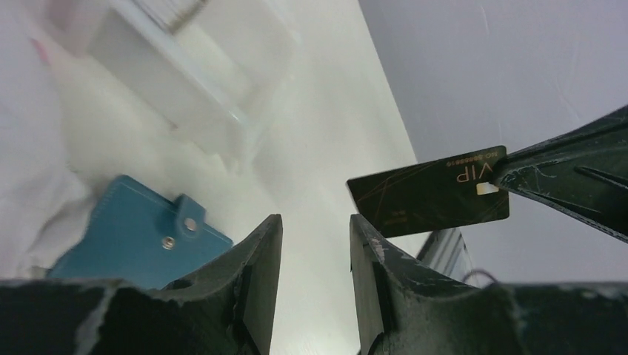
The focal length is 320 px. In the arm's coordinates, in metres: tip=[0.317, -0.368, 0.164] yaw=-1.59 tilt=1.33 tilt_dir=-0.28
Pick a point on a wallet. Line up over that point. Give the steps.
Wallet: at (149, 242)
Where the gripper would land: (185, 245)
Offset right in the picture ≈ -0.027 m
Offset up in the picture ≈ -0.001 m
Picture right, in the arm's axes = (cos(yaw), sin(yaw)) = (cos(-1.59), sin(-1.59)) = (-0.019, -1.000)
Picture up, in the arm's axes = (-sin(yaw), cos(yaw)) = (1.000, -0.019)
Move = offset right × picture right + offset up × picture up = -0.027 × (-0.019, -1.000) + (-0.001) × (1.000, -0.019) = (0.000, 0.027) m
New position = tip + move = (0.317, -0.368) + (0.000, 0.027) = (0.317, -0.341) m
Length of the move = √(0.000² + 0.027²) = 0.027 m
Lined up already (within 0.02 m)? 0.027 ≥ 0.02, so no
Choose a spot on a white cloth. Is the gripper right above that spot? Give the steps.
White cloth: at (47, 200)
Where the gripper would land: (185, 245)
Offset right in the picture ≈ -0.087 m
Offset up in the picture ≈ 0.016 m
Picture right, in the arm's axes = (cos(yaw), sin(yaw)) = (cos(-1.59), sin(-1.59)) = (-0.019, -1.000)
Picture up, in the arm's axes = (-sin(yaw), cos(yaw)) = (1.000, -0.019)
Move = offset right × picture right + offset up × picture up = -0.087 × (-0.019, -1.000) + 0.016 × (1.000, -0.019) = (0.018, 0.087) m
New position = tip + move = (0.317, -0.368) + (0.018, 0.087) = (0.335, -0.281) m
Length of the move = √(0.018² + 0.087²) = 0.089 m
Lined up (within 0.02 m)? 0.089 ≥ 0.02, so no
